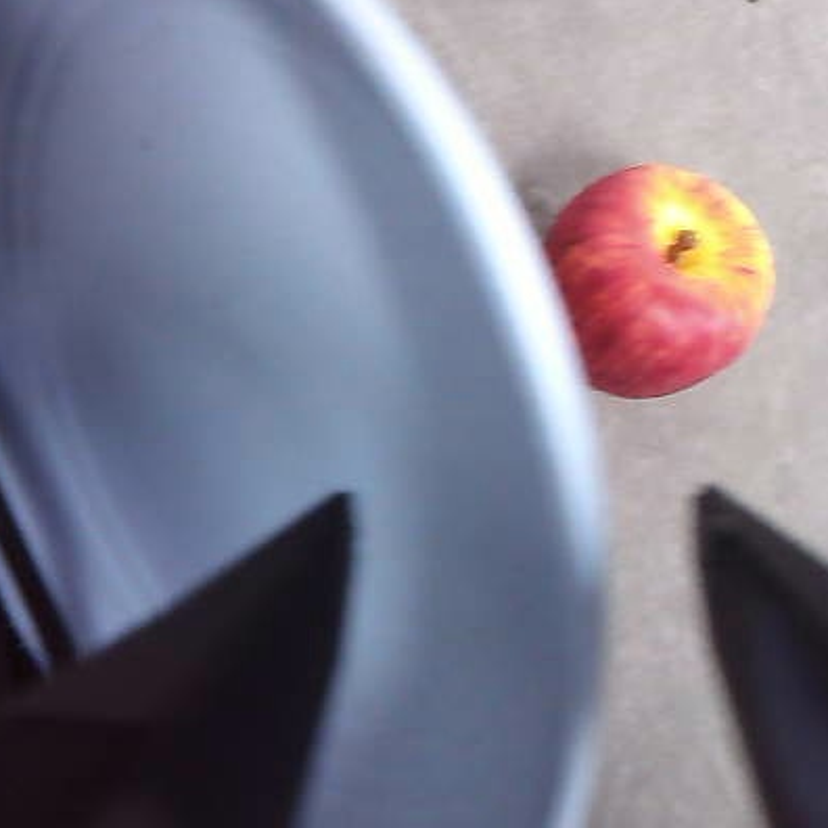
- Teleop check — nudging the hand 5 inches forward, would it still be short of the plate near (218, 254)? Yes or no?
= No.
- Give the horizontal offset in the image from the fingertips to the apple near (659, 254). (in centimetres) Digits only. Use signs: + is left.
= -4.0
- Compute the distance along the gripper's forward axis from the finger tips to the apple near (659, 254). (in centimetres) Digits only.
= 16.8
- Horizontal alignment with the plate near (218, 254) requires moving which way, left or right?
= left
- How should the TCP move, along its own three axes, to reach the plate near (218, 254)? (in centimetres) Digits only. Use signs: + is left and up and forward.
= [5.8, 2.2, 6.6]
